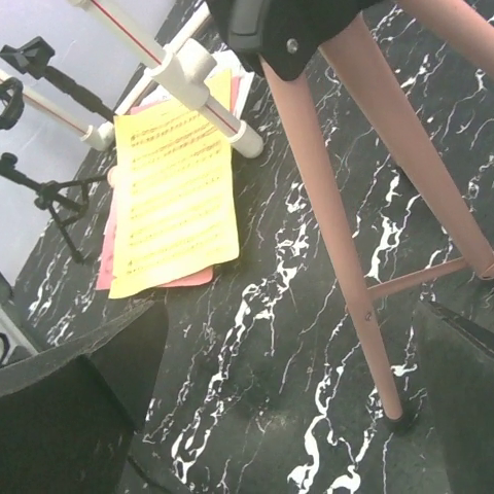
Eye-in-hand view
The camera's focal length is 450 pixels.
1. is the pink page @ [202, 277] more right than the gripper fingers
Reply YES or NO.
NO.
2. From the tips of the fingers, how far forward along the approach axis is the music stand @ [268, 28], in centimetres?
Still 6.0 centimetres.
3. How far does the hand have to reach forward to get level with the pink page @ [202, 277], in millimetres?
246 millimetres more.
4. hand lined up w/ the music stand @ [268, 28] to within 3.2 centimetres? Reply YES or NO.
NO.
